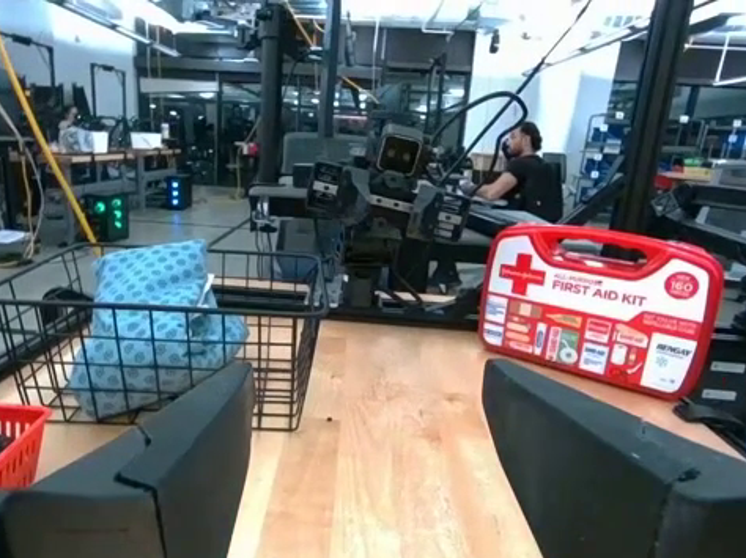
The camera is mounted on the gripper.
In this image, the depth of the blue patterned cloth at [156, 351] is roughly 43.3 cm.
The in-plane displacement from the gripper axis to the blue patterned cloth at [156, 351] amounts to 15.3 cm left and 14.3 cm down.
